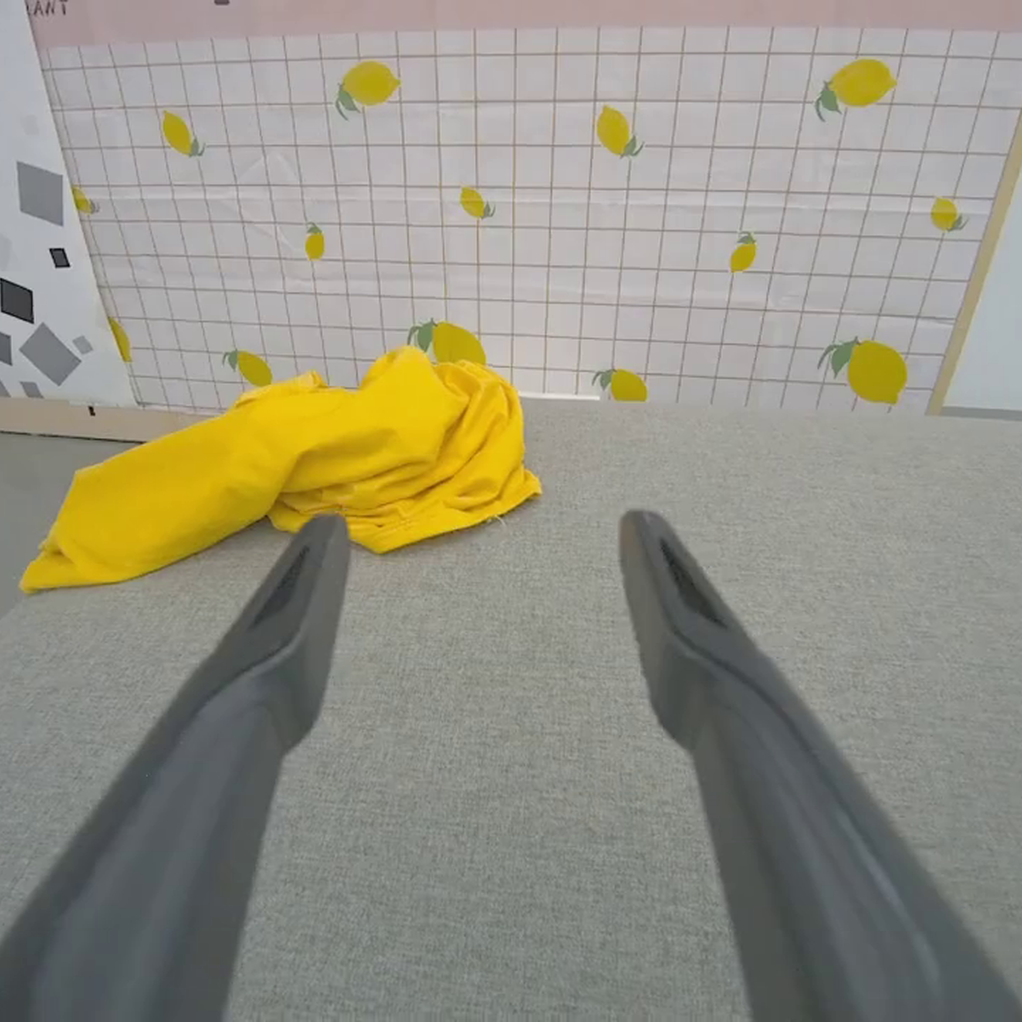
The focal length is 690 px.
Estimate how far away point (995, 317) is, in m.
1.020
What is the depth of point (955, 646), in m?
0.276
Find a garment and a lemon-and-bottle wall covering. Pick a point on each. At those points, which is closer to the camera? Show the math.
Garment: pixel (392, 452), depth ≈ 34.8 cm
Lemon-and-bottle wall covering: pixel (625, 196), depth ≈ 87.7 cm
Comparison: 34.8 < 87.7
Answer: garment
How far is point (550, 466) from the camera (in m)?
0.412
